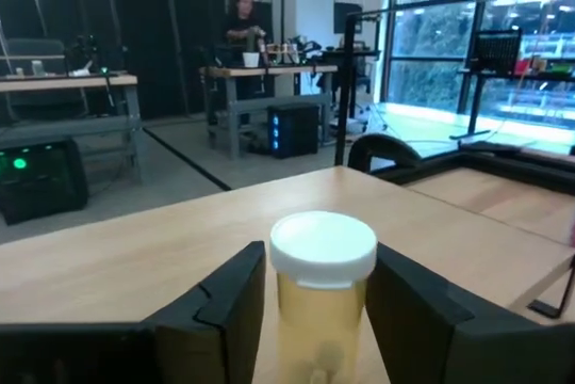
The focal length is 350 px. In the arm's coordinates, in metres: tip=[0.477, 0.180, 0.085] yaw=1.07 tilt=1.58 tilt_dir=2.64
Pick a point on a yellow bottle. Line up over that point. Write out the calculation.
Yellow bottle: pixel (321, 288)
Going straight down, the gripper lands at: (303, 362)
Gap right in the picture ≈ 0.000 m
Gap up in the picture ≈ -0.025 m (measured in the arm's xy plane; from this camera angle, the point appears above the landing spot)
Picture right, in the arm's axes = (cos(yaw), sin(yaw)) = (cos(1.07), sin(1.07)) = (0.480, 0.877)
Picture up, in the arm's axes = (-sin(yaw), cos(yaw)) = (-0.877, 0.480)
Move = gap right · picture right + gap up · picture up = 0.000 · (0.480, 0.877) + (-0.025) · (-0.877, 0.480) = (0.022, -0.012) m
Goal = tip + move = (0.477, 0.180) + (0.022, -0.012) = (0.499, 0.168) m
Distance to move = √(0.022² + (-0.012)²) = 0.025 m
Already lined up (within 0.02 m)? 0.025 ≥ 0.02, so no
